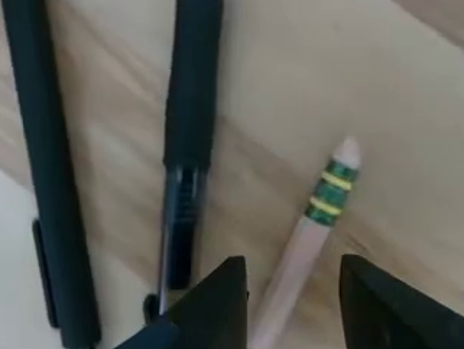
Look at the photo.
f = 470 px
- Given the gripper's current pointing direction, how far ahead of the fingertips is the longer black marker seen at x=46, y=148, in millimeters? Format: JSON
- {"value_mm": 15}
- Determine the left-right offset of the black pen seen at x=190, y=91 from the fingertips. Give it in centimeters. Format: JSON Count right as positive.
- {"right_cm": -2.5}
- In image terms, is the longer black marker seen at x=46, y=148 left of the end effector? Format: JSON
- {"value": true}
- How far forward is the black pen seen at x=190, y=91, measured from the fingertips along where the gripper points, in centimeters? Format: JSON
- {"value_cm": 1.3}
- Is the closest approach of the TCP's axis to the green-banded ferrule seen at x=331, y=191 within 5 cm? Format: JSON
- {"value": true}
